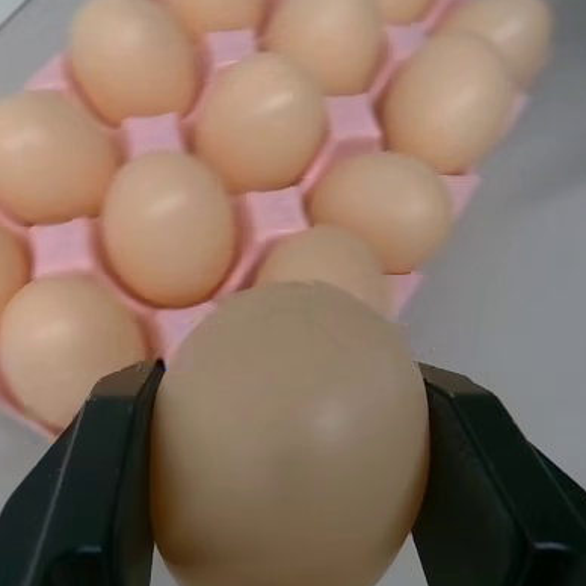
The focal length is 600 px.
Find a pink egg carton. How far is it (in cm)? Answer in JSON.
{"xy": [269, 215], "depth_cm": 17.2}
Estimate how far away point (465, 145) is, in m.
0.180
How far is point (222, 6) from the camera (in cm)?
19.4
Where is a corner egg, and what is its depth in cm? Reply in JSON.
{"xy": [132, 53], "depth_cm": 17.6}
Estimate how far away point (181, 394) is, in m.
0.081
